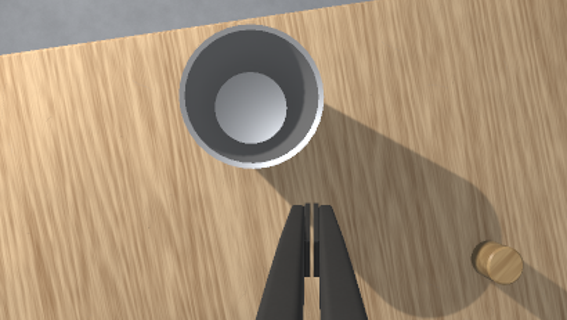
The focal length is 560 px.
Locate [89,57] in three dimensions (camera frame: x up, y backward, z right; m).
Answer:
(0.068, -0.383, -0.129)

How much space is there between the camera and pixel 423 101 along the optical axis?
0.399 m

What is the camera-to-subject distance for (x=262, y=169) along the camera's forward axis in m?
0.392

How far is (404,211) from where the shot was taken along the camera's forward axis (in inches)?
15.72

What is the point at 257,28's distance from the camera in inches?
12.06

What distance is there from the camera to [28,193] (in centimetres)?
38.2

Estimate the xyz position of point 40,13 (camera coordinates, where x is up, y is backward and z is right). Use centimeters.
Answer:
(26.9, -105.6, -44.2)

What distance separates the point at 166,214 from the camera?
38.8cm

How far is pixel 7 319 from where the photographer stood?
38.2 centimetres

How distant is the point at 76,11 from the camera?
1.060 metres

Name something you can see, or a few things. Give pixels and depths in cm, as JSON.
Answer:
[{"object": "cup", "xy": [251, 96], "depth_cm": 38.7}, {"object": "cylinder", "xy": [497, 262], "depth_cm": 37.4}]
